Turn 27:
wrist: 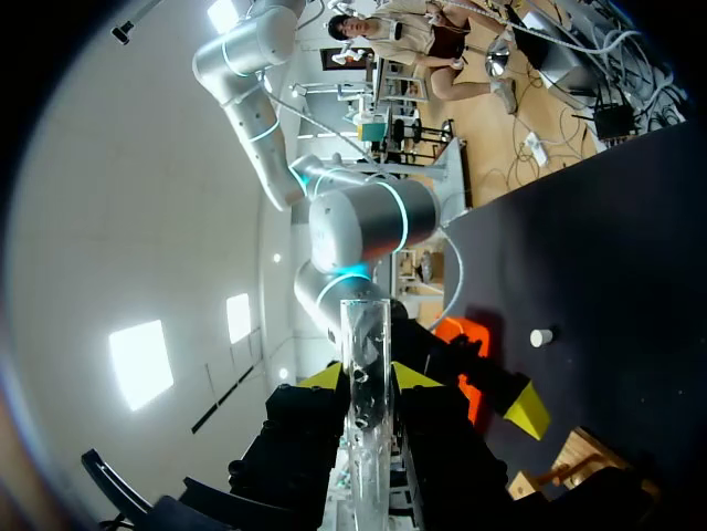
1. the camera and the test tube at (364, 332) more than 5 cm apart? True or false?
True.
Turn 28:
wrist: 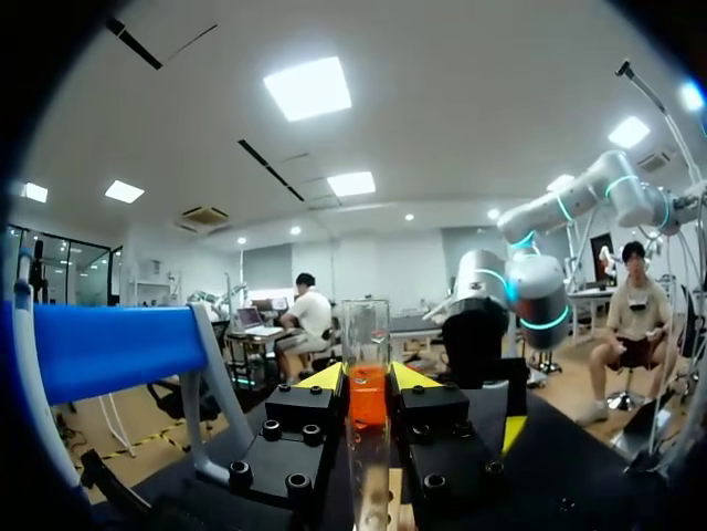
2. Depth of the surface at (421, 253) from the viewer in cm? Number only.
533.9
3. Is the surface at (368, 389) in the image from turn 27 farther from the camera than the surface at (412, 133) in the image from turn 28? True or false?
False.
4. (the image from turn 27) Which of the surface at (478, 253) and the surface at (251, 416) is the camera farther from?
surface at (251, 416)
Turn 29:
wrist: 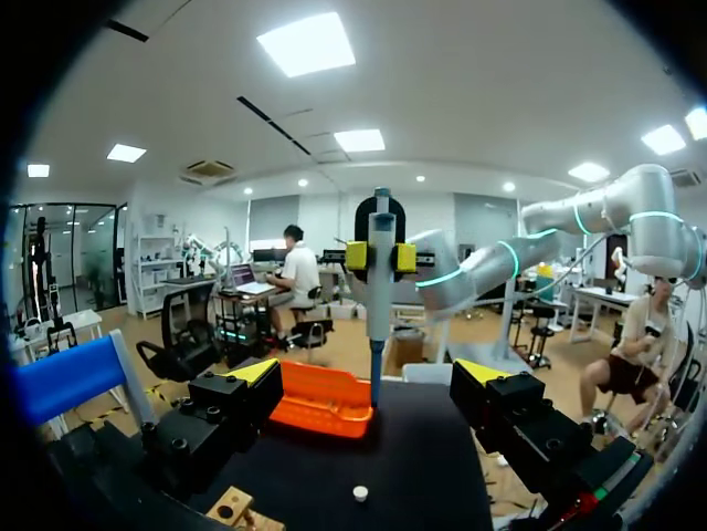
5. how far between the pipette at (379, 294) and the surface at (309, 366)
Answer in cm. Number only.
42.8
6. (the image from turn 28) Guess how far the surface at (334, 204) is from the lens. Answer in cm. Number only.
390.0
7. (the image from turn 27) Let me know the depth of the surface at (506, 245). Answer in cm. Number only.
34.7
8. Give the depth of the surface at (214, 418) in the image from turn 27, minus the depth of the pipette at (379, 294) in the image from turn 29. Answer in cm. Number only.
170.0
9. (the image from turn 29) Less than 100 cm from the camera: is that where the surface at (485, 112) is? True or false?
False.
